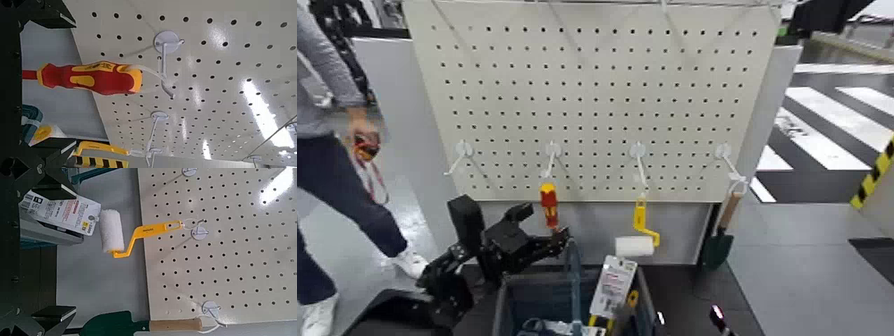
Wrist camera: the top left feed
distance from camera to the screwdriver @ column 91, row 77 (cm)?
13.6
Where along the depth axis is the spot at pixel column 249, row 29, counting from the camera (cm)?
18.6
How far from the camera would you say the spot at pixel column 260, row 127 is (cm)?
32.6
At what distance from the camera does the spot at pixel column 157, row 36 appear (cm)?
20.3
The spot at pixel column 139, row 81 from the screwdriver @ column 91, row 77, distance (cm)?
4.3
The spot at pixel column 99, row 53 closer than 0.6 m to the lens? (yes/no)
yes
